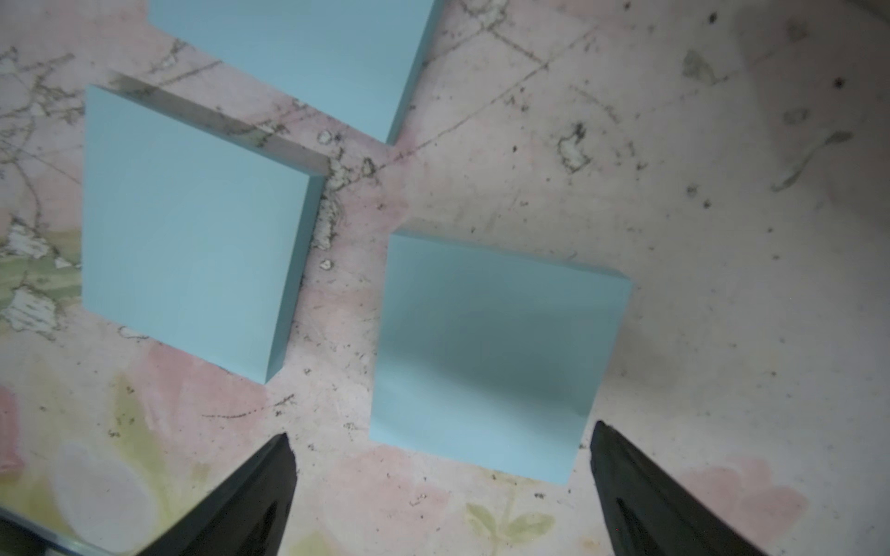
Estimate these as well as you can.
**Judging from the image, how far is the light blue note at (341, 53) from the blue sticky note at (499, 327)? Roughly is fine. Write numbers in words.**
Nine centimetres

**What's the minimum gripper opening that fits around the blue sticky note at (499, 327)? Roughly is fine. Write numbers in words.**
Eight centimetres

